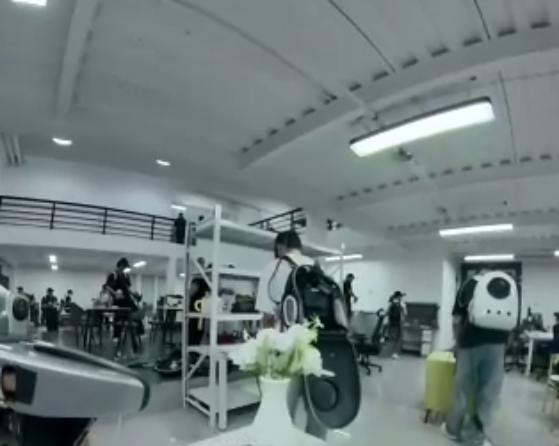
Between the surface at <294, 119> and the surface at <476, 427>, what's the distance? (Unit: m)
3.14 metres
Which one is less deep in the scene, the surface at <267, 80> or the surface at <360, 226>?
the surface at <267, 80>
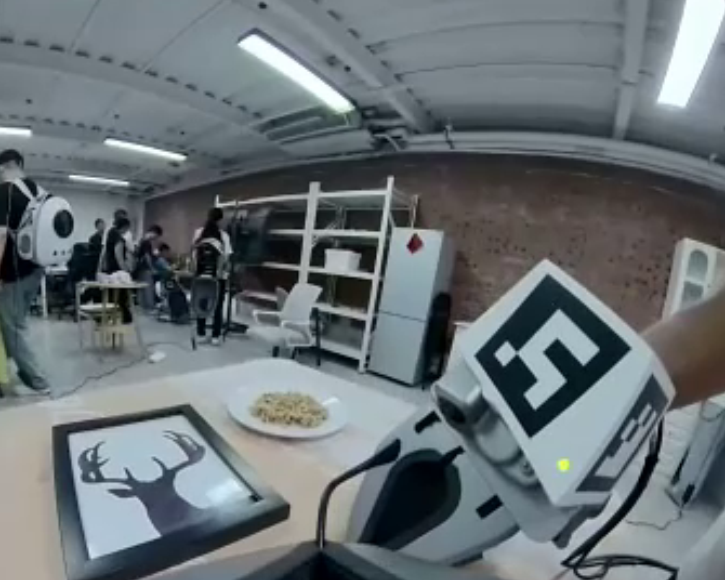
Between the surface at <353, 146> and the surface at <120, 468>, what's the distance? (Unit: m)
4.14 metres
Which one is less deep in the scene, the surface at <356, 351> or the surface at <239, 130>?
the surface at <356, 351>
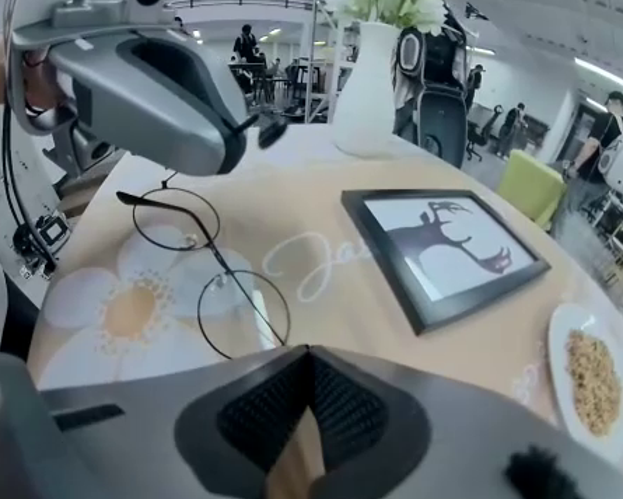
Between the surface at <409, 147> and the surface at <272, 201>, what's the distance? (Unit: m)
0.36 metres
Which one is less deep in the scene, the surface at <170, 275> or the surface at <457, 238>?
the surface at <170, 275>
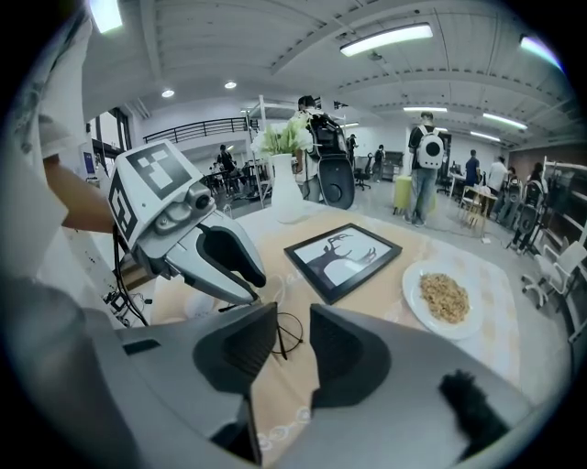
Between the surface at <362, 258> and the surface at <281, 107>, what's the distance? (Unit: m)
2.35 metres
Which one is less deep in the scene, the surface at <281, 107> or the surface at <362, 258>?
the surface at <362, 258>
